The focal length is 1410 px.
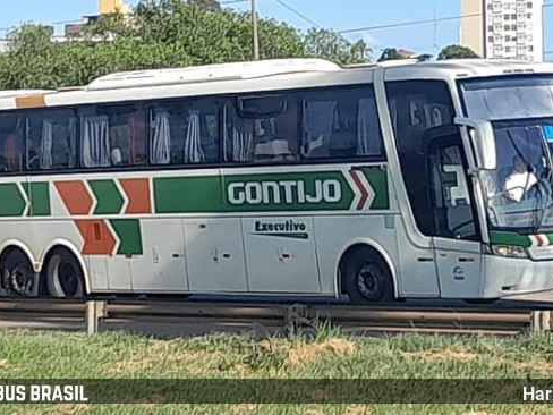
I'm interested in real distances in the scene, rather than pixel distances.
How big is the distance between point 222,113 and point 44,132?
11.7 feet

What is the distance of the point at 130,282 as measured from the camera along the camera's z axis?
21.7m

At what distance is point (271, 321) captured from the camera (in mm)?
15914

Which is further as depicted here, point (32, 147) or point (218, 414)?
point (32, 147)

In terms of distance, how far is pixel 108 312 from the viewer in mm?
17285

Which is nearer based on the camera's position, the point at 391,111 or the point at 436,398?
the point at 436,398

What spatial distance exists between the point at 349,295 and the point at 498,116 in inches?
128

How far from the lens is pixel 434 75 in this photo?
18.0 m

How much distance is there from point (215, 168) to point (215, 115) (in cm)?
77

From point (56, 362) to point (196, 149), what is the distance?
7313 millimetres

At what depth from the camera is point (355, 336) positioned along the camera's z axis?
48.9 ft

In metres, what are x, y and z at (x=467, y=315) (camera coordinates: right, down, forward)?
(2.00, 1.14, 14.82)

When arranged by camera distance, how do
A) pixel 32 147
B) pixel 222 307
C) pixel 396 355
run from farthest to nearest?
pixel 32 147 → pixel 222 307 → pixel 396 355

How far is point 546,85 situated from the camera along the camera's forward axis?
18.5 meters

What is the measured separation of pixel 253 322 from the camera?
630 inches

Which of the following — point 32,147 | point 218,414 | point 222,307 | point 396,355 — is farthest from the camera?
point 32,147

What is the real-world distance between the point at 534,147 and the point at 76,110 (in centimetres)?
765

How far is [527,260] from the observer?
17479 mm

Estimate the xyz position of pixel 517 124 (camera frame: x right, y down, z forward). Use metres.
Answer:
(3.04, -1.05, 17.82)

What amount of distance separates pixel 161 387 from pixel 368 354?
2.39 m

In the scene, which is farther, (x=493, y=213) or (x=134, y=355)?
(x=493, y=213)

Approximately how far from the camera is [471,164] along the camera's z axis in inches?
688

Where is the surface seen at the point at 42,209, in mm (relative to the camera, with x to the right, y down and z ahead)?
(-3706, 27, 22381)
